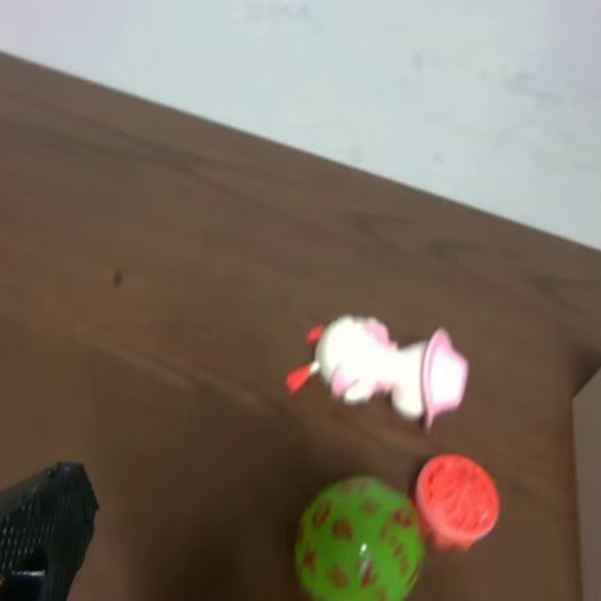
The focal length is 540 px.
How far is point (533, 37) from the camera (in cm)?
49.6
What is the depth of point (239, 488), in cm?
32.3
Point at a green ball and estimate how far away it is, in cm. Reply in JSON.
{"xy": [361, 551], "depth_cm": 25.2}
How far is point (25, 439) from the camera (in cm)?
31.2
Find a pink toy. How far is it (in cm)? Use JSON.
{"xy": [416, 373], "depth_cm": 36.3}
